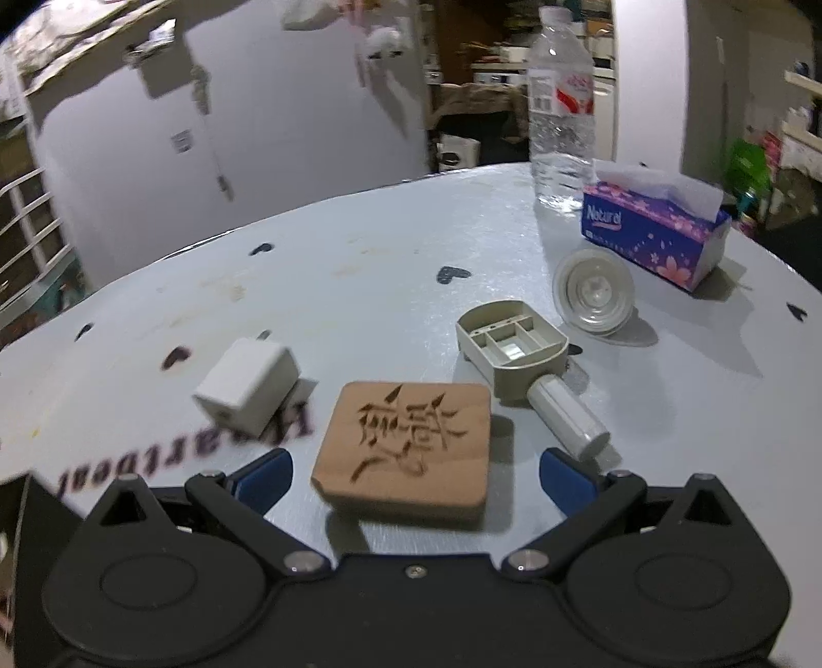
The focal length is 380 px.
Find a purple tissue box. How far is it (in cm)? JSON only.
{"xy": [653, 231], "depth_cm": 24.8}
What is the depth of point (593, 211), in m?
0.289
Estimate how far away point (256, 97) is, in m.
0.761
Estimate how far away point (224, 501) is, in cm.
7.2
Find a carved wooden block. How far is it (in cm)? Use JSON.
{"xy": [405, 452], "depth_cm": 16.1}
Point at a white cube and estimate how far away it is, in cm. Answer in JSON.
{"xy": [246, 386], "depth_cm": 19.1}
